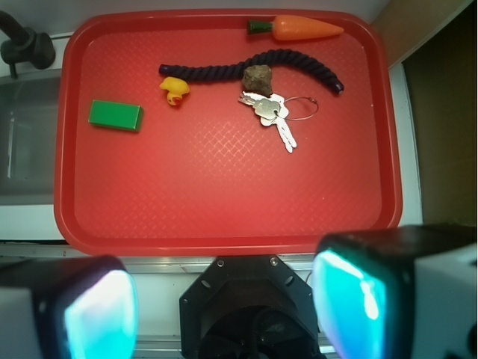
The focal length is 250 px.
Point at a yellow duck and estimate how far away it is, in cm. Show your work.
Position in the image: (174, 90)
Endpoints: (164, 79), (182, 97)
Apparent size = sqrt((182 - 164)^2 + (97 - 79)^2) = 25 px
Real size: about 2.9 cm
Distance from the camera = focal length * real size / apparent size = 250 * 2.9 / 25 = 29.0 cm
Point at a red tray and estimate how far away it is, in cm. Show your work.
Position in the image: (224, 216)
Endpoints: (57, 134), (395, 130)
Apparent size = sqrt((395 - 57)^2 + (134 - 130)^2) = 338 px
Real size: about 40.7 cm
Distance from the camera = focal length * real size / apparent size = 250 * 40.7 / 338 = 30.1 cm
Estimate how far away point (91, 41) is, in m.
0.31
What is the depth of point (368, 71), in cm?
30.9
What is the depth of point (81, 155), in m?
0.29
